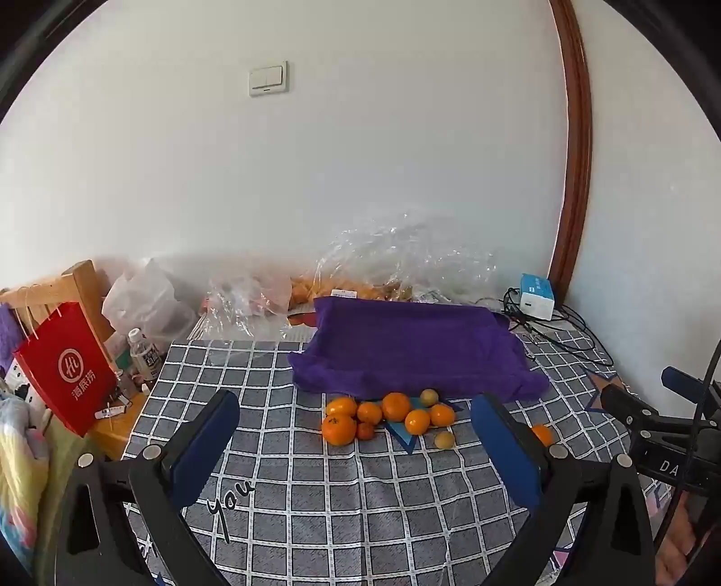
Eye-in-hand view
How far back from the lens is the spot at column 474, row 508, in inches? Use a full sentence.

Measured from the camera, the spot at column 474, row 508 is 9.1 inches away.

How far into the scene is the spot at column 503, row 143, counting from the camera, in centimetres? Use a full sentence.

Looking through the camera, the spot at column 503, row 143 is about 51.8 centimetres away.

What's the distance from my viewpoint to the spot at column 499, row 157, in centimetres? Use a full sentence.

The spot at column 499, row 157 has a depth from the camera of 53.7 centimetres.

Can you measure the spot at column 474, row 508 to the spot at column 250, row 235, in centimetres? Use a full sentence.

Taking depth into account, the spot at column 474, row 508 and the spot at column 250, row 235 are 67.5 centimetres apart.

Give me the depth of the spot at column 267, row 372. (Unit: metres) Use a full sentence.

Measured from the camera, the spot at column 267, row 372 is 0.420 metres away.

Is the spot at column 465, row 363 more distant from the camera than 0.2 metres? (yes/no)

yes

